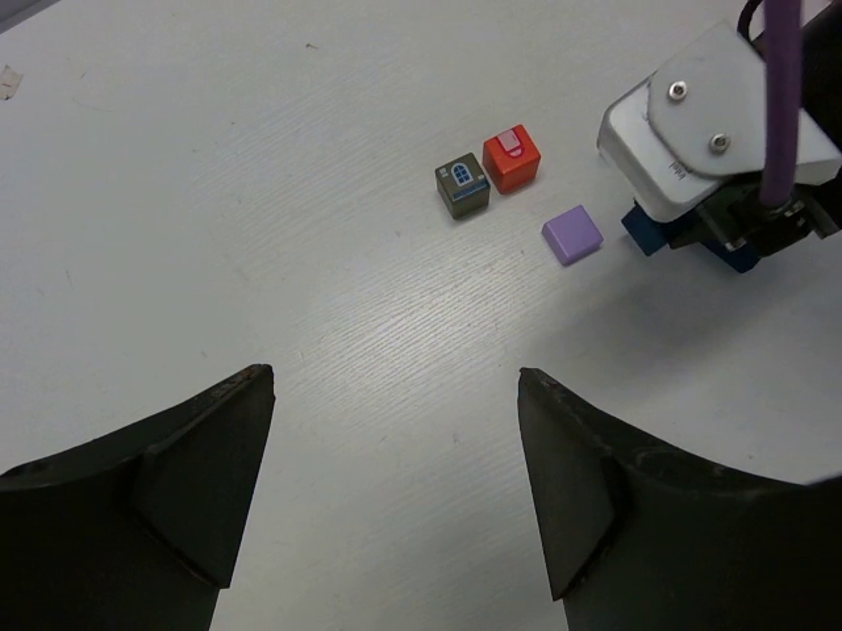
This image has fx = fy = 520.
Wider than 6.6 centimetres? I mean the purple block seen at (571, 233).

no

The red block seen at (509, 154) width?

3.5 centimetres

